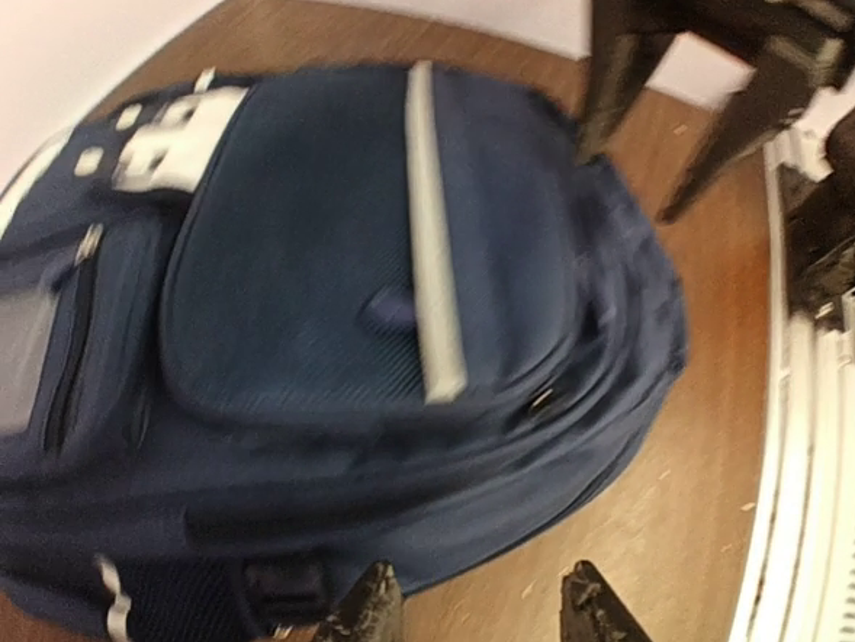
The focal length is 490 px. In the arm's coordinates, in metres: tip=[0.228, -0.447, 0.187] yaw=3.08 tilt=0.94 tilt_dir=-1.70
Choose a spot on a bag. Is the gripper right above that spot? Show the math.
Bag: pixel (320, 304)
Going straight down, the gripper lands at: (451, 581)
Error right in the picture ≈ -0.054 m
Error up in the picture ≈ 0.089 m
Picture right, in the arm's axes = (cos(yaw), sin(yaw)) = (cos(3.08), sin(3.08)) = (-0.998, 0.062)
Picture up, in the arm's axes = (-sin(yaw), cos(yaw)) = (-0.062, -0.998)
Move = error right × picture right + error up × picture up = -0.054 × (-0.998, 0.062) + 0.089 × (-0.062, -0.998) = (0.048, -0.092) m
Goal = tip + move = (0.228, -0.447) + (0.048, -0.092) = (0.276, -0.539) m
Distance to move = √(0.048² + (-0.092)²) = 0.104 m
Lined up (within 0.02 m)? 0.104 ≥ 0.02, so no
